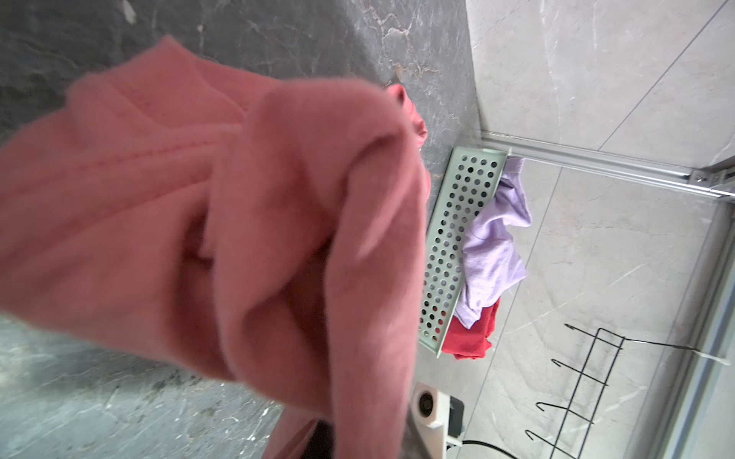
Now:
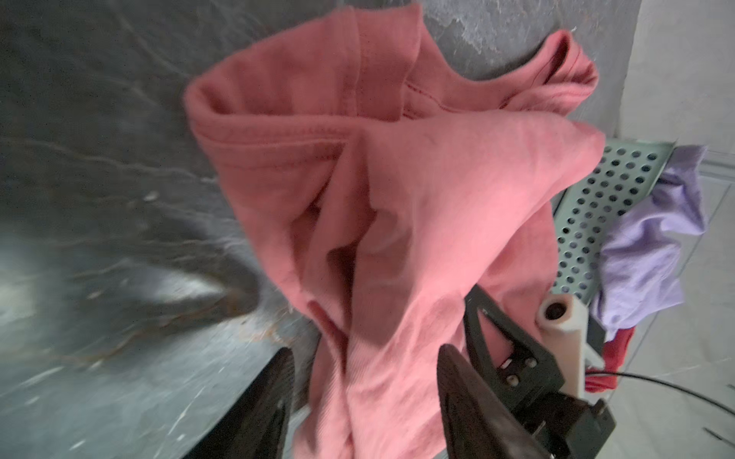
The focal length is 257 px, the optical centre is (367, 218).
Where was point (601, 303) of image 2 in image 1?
[467, 292]
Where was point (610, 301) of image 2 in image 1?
[472, 291]
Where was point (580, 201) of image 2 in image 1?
[448, 204]
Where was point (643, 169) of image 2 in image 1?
[489, 175]
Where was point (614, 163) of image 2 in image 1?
[470, 170]
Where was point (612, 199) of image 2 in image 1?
[470, 201]
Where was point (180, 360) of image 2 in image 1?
out of view
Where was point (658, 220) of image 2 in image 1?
[499, 220]
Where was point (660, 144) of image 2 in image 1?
[498, 153]
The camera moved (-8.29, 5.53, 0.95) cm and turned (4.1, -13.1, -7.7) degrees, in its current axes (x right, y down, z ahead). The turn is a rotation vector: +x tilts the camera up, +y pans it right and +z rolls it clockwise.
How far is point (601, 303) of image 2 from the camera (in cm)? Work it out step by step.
Match in image 1: (467, 292)
Lens distortion: small
Without the rotation = (467, 292) rotated by (-4.1, 13.1, 7.7) degrees = (532, 342)
Disparity in x = 532 - 601 = -69 px
Pixels from centre = 532 - 367 = 165 px
Depth = (focal length · move right - pixels from centre · move ahead) / disparity = (257 · (-8.29) - 165 · 0.95) / (-69) = (-2130.53 - 156.75) / (-69) = -2287.28 / (-69) = 33.1 cm
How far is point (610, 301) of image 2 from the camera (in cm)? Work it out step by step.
Match in image 1: (472, 291)
Lens distortion: small
Without the rotation = (472, 291) rotated by (-4.1, 13.1, 7.7) degrees = (539, 343)
Disparity in x = 539 - 610 = -71 px
Pixels from centre = 539 - 367 = 172 px
Depth = (focal length · move right - pixels from centre · move ahead) / disparity = (257 · (-8.29) - 172 · 0.95) / (-71) = (-2130.53 - 163.4) / (-71) = -2293.93 / (-71) = 32.3 cm
